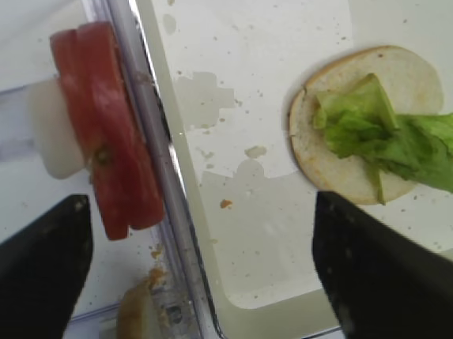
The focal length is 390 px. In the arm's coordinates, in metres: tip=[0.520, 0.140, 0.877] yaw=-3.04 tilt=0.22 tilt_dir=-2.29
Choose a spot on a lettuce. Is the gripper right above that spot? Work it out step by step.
Lettuce: at (408, 145)
Where the gripper would land: (173, 144)
Gap right in the picture: about 0.107 m
Gap up in the picture: about 0.005 m
Picture right, in the arm's axes = (cos(yaw), sin(yaw)) = (cos(-3.04), sin(-3.04)) = (-0.995, -0.101)
Picture up, in the arm's axes = (-sin(yaw), cos(yaw)) = (0.101, -0.995)
Move = gap right * picture right + gap up * picture up = 0.107 * (-0.995, -0.101) + 0.005 * (0.101, -0.995) = (-0.106, -0.016) m
Goal = tip + move = (0.520, 0.140) + (-0.106, -0.016) = (0.414, 0.124) m
Distance to move = sqrt((-0.106)^2 + (-0.016)^2) = 0.107 m
Lined up (within 0.02 m)? 0.107 >= 0.02, so no
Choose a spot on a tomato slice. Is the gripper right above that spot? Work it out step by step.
Tomato slice: at (141, 202)
Where the gripper would land: (173, 144)
Gap right in the picture: about -0.019 m
Gap up in the picture: about -0.010 m
Picture right, in the arm's axes = (cos(yaw), sin(yaw)) = (cos(-3.04), sin(-3.04)) = (-0.995, -0.101)
Picture up, in the arm's axes = (-sin(yaw), cos(yaw)) = (0.101, -0.995)
Move = gap right * picture right + gap up * picture up = -0.019 * (-0.995, -0.101) + (-0.010) * (0.101, -0.995) = (0.018, 0.012) m
Goal = tip + move = (0.520, 0.140) + (0.018, 0.012) = (0.538, 0.152) m
Distance to move = sqrt(0.018^2 + 0.012^2) = 0.022 m
Lined up (within 0.02 m)? 0.022 >= 0.02, so no
